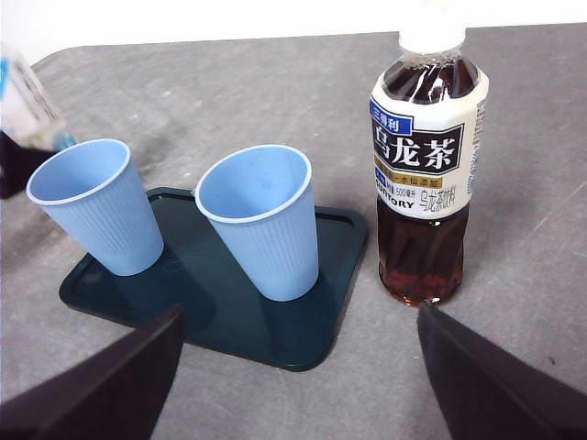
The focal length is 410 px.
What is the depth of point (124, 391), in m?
0.09
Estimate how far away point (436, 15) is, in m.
0.18
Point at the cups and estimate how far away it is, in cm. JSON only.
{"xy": [97, 206], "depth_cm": 31.9}
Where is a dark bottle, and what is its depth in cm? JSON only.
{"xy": [424, 174], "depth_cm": 22.0}
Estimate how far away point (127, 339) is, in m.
0.10
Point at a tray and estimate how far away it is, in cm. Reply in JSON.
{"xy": [211, 312], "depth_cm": 33.9}
